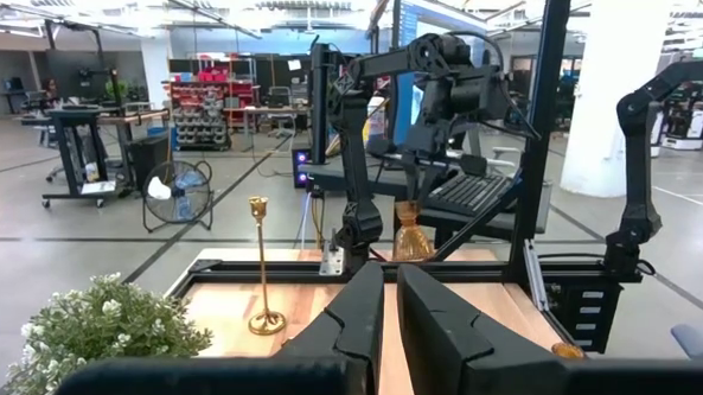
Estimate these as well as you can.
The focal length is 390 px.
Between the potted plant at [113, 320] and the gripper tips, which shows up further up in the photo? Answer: The gripper tips.
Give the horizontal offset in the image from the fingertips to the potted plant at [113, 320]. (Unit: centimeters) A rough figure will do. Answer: Left: 23 cm.
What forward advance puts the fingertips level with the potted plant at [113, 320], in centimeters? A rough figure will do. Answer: 20 cm.
